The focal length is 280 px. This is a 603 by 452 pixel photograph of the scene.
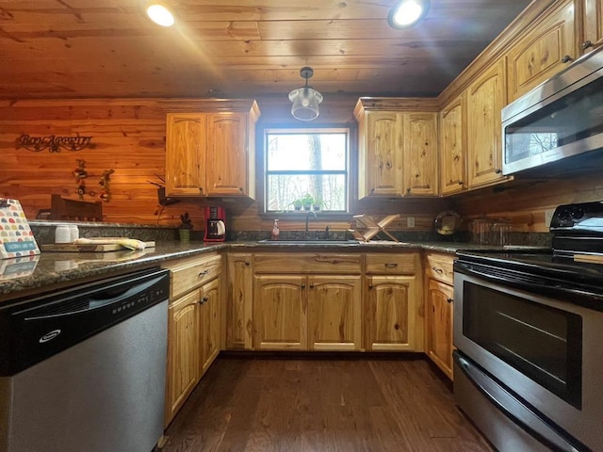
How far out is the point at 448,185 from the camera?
2.38 m

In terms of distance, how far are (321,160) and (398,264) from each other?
1.36m

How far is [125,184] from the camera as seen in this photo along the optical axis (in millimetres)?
2990

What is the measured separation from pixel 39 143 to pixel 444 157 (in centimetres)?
402

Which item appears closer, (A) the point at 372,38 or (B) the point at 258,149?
(A) the point at 372,38

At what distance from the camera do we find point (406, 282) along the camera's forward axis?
7.18ft

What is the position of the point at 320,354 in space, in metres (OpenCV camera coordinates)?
(0.15, 1.00, 2.22)

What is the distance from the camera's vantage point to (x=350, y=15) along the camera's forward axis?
1.83 m

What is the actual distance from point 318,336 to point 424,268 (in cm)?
96

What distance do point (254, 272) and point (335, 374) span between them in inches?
36.7

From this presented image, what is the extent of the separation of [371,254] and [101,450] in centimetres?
183

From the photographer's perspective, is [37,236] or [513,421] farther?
[37,236]

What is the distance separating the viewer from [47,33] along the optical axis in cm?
205

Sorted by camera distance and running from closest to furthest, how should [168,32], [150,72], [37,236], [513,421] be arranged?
1. [513,421]
2. [37,236]
3. [168,32]
4. [150,72]

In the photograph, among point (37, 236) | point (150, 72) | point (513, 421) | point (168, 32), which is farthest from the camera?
point (150, 72)

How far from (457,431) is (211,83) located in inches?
125

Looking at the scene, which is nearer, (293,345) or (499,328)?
(499,328)

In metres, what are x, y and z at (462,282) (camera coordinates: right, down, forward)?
(0.88, 0.31, 1.56)

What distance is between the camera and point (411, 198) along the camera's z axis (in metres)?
2.59

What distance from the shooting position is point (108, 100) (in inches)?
117

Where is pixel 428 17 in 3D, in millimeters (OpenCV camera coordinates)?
(830, -1367, 1861)

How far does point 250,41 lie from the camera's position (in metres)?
2.11

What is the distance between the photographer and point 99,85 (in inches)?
108
